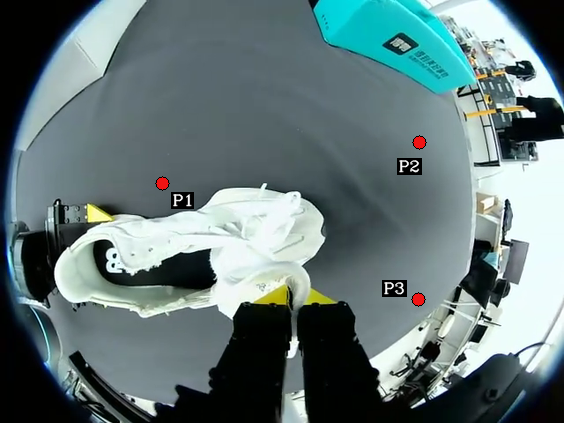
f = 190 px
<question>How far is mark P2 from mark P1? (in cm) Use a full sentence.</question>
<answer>Taking depth into account, mark P2 and mark P1 are 44.8 centimeters apart.</answer>
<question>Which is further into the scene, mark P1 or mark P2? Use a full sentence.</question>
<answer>Between mark P1 and mark P2, the object deeper in the scene is mark P2.</answer>
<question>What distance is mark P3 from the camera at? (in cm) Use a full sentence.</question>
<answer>In this image, the depth of mark P3 is roughly 35.6 centimeters.</answer>
